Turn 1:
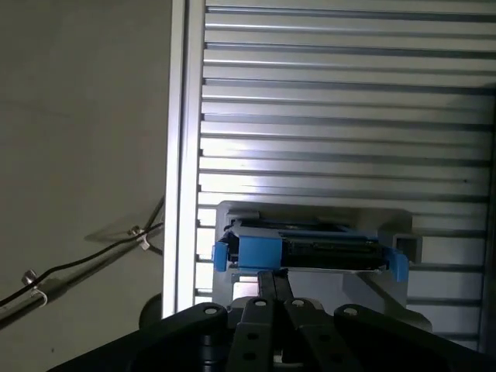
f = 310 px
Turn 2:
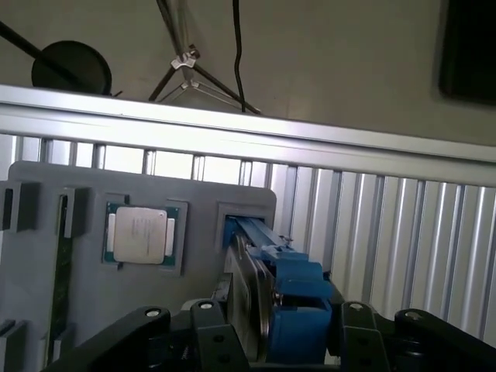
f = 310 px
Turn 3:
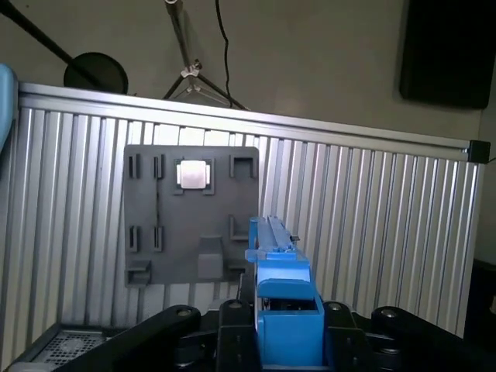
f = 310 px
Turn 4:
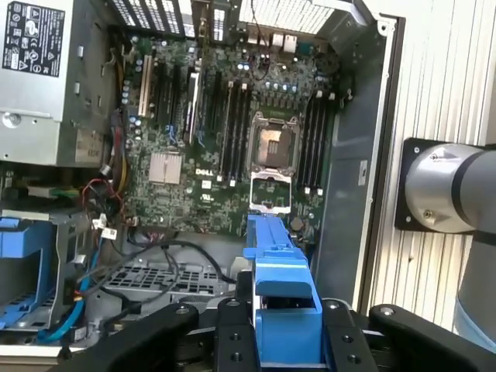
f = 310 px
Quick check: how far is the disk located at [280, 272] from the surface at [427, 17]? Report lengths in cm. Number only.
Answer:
59.9
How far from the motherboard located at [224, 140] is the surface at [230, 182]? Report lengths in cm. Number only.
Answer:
6.4
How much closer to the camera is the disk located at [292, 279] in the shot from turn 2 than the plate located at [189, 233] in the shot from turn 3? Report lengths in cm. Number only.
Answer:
36.2
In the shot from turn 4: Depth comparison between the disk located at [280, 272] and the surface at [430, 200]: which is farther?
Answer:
surface at [430, 200]
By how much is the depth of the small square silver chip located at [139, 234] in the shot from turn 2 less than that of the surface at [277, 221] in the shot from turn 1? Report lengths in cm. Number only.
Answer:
11.3
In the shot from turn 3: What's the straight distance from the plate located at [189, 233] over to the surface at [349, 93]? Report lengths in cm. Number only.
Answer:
114.7
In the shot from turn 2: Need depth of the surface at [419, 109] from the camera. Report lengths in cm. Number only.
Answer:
114.0
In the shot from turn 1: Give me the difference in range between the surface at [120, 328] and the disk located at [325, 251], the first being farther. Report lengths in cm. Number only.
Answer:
97.4
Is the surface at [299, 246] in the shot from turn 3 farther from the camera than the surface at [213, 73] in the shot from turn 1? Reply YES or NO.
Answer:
YES
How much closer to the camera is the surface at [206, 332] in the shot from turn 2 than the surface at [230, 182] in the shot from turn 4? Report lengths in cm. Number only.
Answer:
36.7
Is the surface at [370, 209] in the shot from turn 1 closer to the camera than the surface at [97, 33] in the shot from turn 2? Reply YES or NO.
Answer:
YES
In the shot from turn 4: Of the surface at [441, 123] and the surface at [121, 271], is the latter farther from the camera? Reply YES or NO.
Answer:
NO
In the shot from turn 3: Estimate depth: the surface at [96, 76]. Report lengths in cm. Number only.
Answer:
115.8
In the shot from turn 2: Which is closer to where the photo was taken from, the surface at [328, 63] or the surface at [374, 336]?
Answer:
surface at [374, 336]
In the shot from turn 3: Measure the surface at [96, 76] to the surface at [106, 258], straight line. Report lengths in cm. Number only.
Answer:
94.4
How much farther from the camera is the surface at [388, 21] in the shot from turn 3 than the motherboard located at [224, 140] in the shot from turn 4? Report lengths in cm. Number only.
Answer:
91.4
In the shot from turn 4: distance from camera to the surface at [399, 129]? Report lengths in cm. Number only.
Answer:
53.2
